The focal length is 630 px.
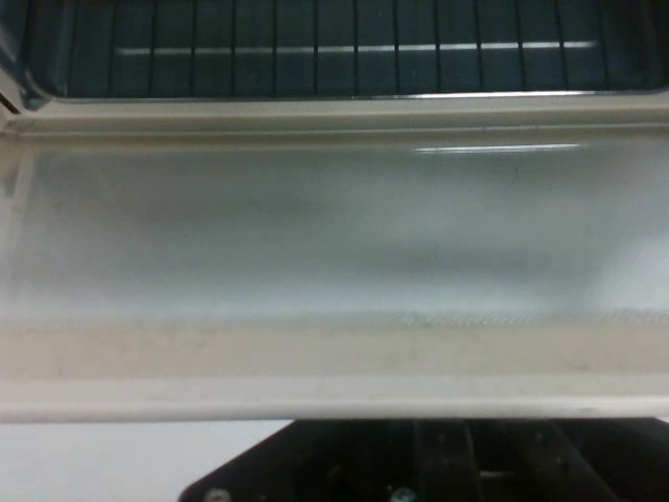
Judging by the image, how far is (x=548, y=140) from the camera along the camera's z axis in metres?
0.39

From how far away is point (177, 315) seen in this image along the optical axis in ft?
1.20

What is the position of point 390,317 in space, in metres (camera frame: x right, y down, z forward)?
(0.032, 0.039, 0.362)

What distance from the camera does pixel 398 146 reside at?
388mm

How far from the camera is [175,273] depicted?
371 mm

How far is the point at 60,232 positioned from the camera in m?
0.38

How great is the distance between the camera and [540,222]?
374 millimetres

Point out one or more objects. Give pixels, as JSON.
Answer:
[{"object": "dark wire rack", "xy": [335, 43]}]

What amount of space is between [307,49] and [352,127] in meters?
0.06

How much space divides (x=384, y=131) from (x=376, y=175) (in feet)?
0.10

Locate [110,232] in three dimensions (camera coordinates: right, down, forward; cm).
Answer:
(-13.4, -1.0, 37.8)

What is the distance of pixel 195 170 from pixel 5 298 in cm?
13.2

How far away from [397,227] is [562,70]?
136 mm

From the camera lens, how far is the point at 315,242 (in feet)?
1.23

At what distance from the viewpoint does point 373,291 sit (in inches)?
14.41
